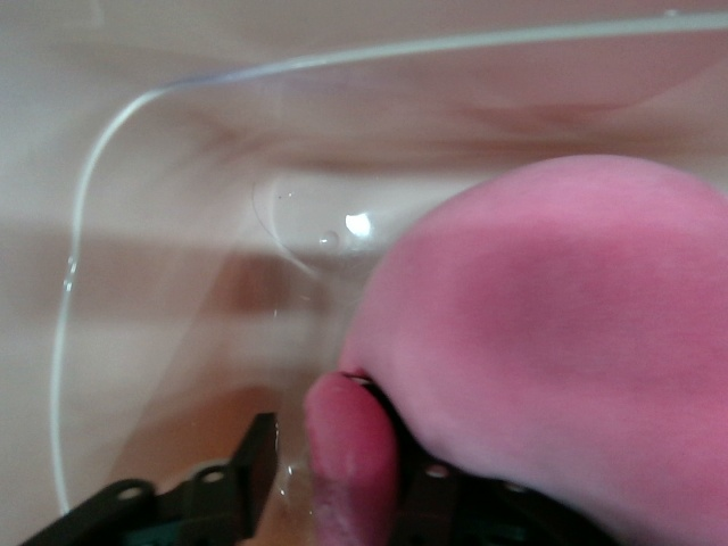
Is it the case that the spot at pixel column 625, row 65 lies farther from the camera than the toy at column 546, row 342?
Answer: Yes.
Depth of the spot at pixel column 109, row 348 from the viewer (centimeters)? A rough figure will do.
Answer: Estimated at 16 cm.
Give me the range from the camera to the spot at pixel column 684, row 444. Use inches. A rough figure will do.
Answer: Looks like 4 in.
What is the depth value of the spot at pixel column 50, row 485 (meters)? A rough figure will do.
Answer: Depth: 0.14 m.
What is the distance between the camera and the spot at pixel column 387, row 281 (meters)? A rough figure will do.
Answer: I'd say 0.15 m.
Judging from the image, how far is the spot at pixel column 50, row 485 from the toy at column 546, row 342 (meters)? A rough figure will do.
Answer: approx 0.16 m
